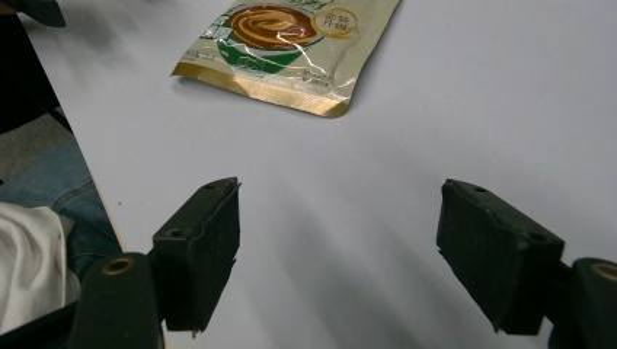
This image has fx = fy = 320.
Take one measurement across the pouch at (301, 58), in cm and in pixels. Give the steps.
True span ≈ 11.9 cm
Endpoints: (181, 58), (367, 58)
Span in pixels = 367 − 181 = 186 px
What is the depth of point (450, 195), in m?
0.088
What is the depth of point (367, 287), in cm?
12.3
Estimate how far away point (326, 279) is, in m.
0.127
